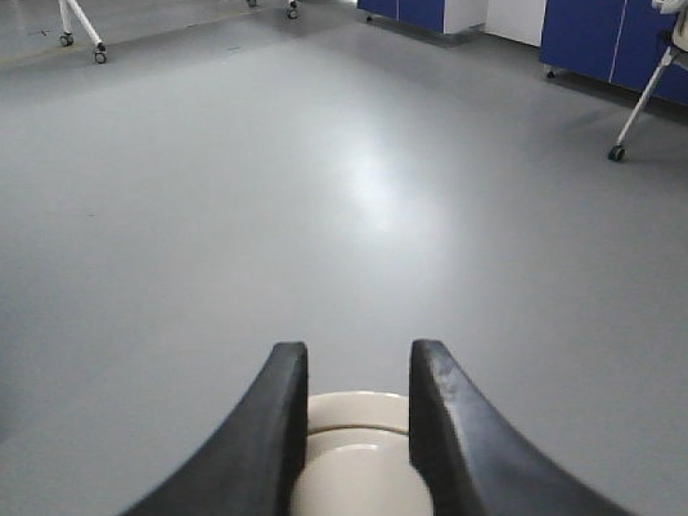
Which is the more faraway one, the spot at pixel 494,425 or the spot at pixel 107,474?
The spot at pixel 107,474.
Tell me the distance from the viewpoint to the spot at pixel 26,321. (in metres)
1.69 meters.
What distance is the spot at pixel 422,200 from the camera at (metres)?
2.15 meters.
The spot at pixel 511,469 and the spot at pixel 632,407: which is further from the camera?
The spot at pixel 632,407.
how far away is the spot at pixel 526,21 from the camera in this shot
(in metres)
3.38 meters.
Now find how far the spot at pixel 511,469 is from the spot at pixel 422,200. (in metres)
2.10 meters.
